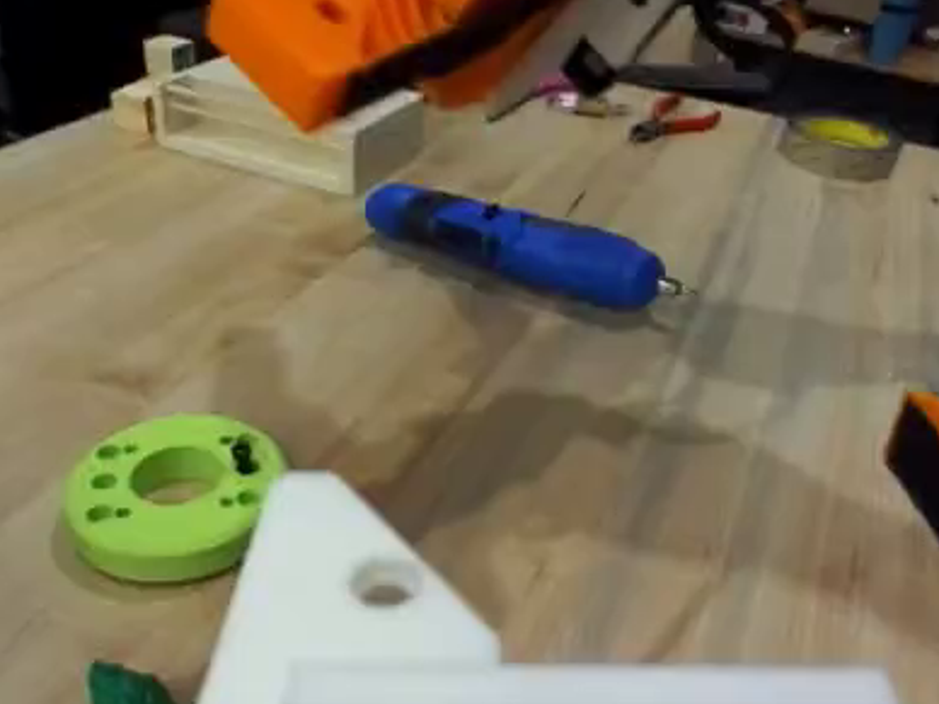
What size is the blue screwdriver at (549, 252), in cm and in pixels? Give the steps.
Actual span ≈ 21.9 cm
Edge pixels: (369, 200), (685, 292)
Apparent span = sqrt((685 - 369)^2 + (292 - 200)^2) = 329 px
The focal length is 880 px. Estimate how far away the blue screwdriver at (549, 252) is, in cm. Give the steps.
Distance from the camera = focal length * actual span / apparent span = 880 * 21.9 / 329 = 58.6 cm
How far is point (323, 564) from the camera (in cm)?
14.0
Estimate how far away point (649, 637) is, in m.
0.35
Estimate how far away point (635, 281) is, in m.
0.53
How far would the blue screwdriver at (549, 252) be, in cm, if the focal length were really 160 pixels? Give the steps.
Distance from the camera = focal length * actual span / apparent span = 160 * 21.9 / 329 = 10.7 cm
